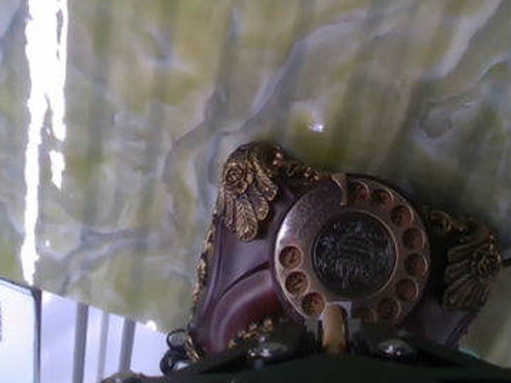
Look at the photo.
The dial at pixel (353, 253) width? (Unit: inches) Approximately 3.2in.
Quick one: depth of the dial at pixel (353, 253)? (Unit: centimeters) The camera is 33.9cm from the dial at pixel (353, 253).
